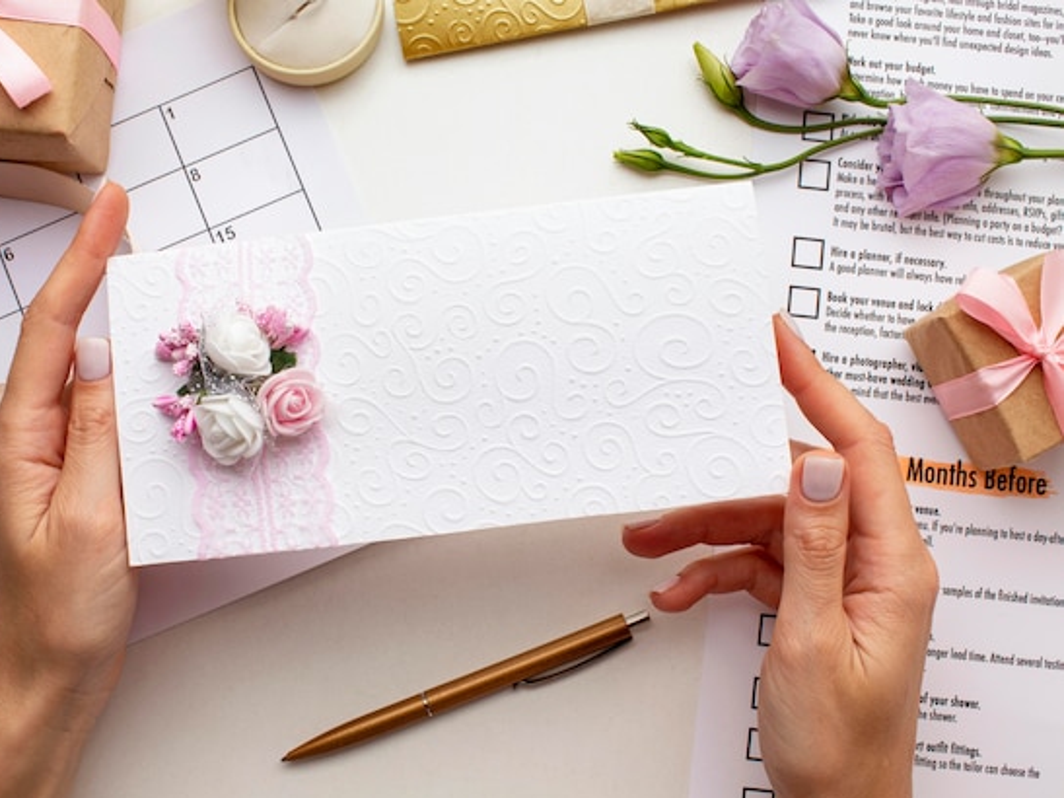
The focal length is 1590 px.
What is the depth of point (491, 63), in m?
0.589
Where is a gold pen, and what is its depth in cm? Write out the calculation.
Position in the image: (477, 686)
Opposite edges: (283, 760), (648, 616)
Apparent span = √((648 − 283)² + (760 − 616)²) = 392 px
True span ≈ 14.0 cm
Distance = focal length × true span / apparent span = 1590 × 14.0 / 392 = 56.8 cm
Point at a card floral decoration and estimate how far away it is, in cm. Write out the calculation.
Position in the image: (240, 382)
Opposite edges: (156, 357), (323, 407)
Apparent span = √((323 − 156)² + (407 − 357)²) = 174 px
True span ≈ 5.3 cm
Distance = focal length × true span / apparent span = 1590 × 5.3 / 174 = 48.4 cm
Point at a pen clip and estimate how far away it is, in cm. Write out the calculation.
Position in the image: (572, 664)
Opposite edges: (514, 686), (631, 641)
Apparent span = √((631 − 514)² + (686 − 641)²) = 125 px
True span ≈ 4.5 cm
Distance = focal length × true span / apparent span = 1590 × 4.5 / 125 = 57.2 cm
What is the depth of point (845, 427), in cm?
52.1
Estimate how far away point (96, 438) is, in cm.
50.4
